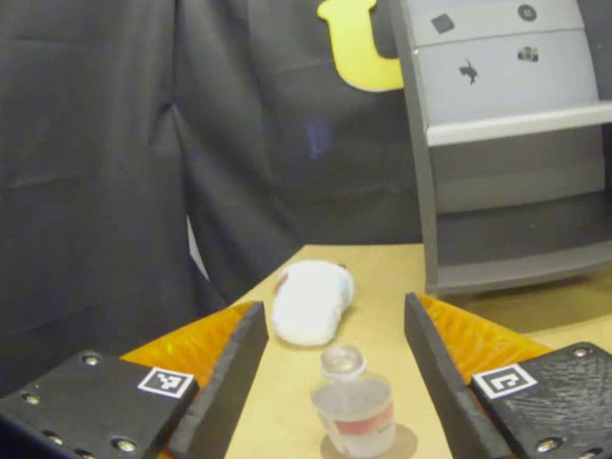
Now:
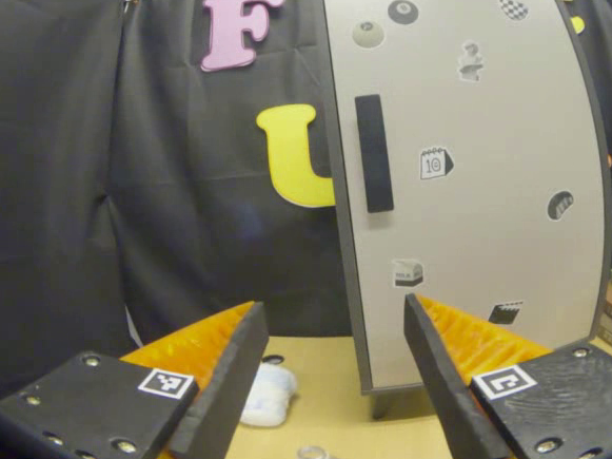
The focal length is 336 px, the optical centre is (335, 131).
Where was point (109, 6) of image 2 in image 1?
out of view
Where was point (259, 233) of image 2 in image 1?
[325, 124]
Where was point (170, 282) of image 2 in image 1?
[233, 187]
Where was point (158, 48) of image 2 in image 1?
out of view
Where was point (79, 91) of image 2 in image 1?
[138, 9]
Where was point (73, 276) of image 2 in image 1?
[133, 185]
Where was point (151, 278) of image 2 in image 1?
[215, 184]
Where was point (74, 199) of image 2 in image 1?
[136, 108]
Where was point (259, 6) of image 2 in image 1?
out of view
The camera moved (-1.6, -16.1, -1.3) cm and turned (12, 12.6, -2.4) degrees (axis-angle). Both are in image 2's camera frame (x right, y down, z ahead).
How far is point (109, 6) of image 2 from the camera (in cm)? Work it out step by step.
In image 1: out of view, so can't triangulate
Depth by eye: about 100.6 cm
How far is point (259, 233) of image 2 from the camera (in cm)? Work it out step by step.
In image 1: (325, 124)
Lens distortion: too large to triangulate
Depth by eye: about 90.5 cm
